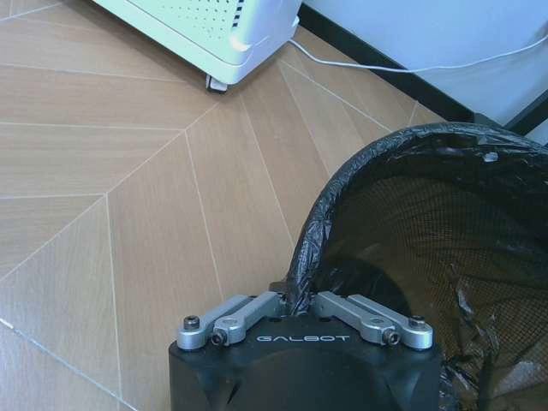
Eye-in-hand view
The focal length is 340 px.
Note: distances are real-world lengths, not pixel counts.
As the crow flies, the spot at pixel (307, 128) to the spot at pixel (174, 162) is 32.2 cm.
In terms of distance to the camera, between the spot at pixel (63, 26) and the spot at pixel (142, 226) the larger belongs to the spot at pixel (63, 26).
Taking depth into account, the spot at pixel (241, 135) and the spot at pixel (142, 226) are 28.0 cm apart.
Looking through the camera, the spot at pixel (314, 21) is about 98.7 cm away.
Looking through the camera, the spot at pixel (241, 135) is about 67.5 cm away.
